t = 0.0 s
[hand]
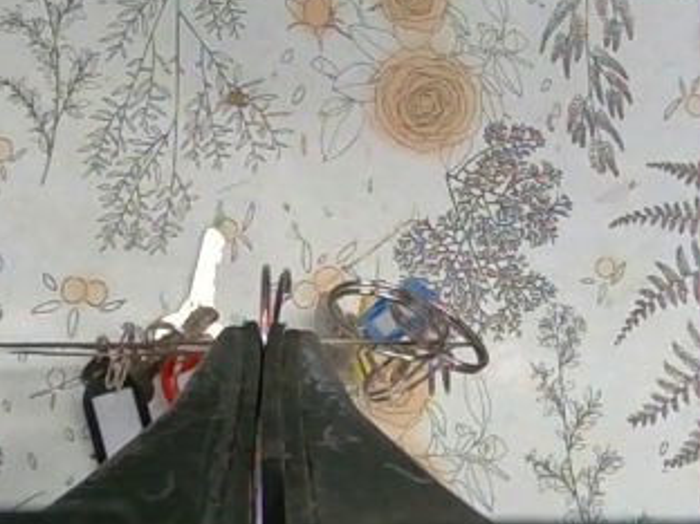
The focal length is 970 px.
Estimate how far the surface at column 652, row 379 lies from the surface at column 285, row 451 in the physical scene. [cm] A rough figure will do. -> Approx. 29 cm
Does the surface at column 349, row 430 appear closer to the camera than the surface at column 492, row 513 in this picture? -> Yep
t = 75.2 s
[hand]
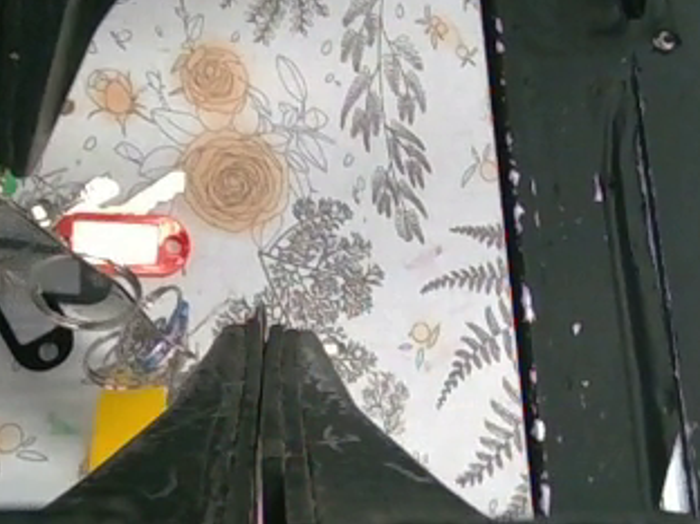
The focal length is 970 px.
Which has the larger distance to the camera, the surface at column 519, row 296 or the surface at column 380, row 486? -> The surface at column 519, row 296
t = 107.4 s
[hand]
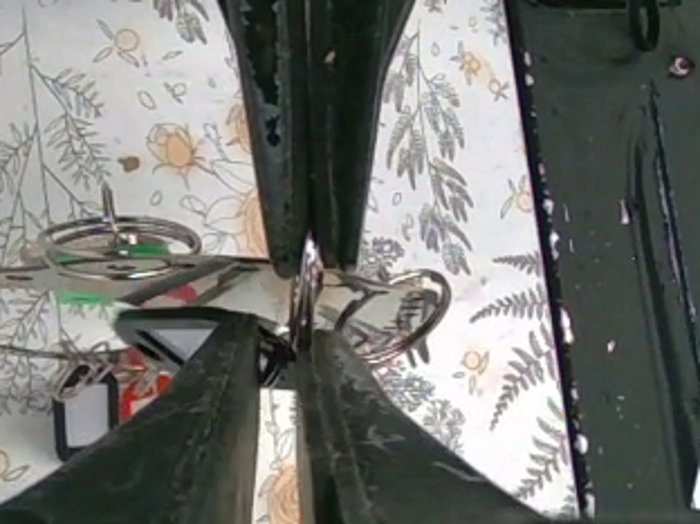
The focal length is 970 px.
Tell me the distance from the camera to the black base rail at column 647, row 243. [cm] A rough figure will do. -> Approx. 43 cm
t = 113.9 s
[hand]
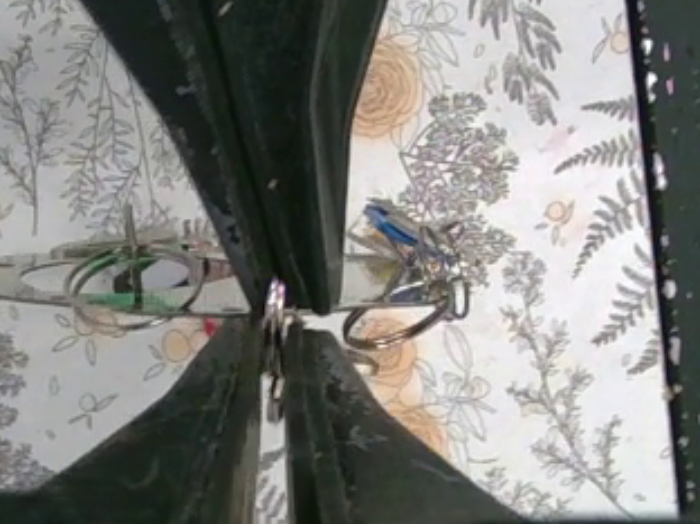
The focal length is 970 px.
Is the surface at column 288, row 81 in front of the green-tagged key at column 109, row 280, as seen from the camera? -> Yep
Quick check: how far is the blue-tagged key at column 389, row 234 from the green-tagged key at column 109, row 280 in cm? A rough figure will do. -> Approx. 11 cm
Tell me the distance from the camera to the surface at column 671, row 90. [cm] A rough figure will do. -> Approx. 40 cm
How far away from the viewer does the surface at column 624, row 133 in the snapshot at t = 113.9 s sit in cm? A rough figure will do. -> Approx. 40 cm
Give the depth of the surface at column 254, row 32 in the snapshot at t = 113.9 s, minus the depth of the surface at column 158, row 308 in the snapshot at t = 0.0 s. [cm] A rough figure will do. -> -23 cm
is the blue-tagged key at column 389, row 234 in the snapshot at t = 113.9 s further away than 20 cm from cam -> Yep
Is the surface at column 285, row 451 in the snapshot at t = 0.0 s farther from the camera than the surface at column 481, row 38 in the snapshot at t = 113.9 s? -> Nope
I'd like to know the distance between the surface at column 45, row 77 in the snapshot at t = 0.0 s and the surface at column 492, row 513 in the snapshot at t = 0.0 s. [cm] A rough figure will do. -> Approx. 23 cm
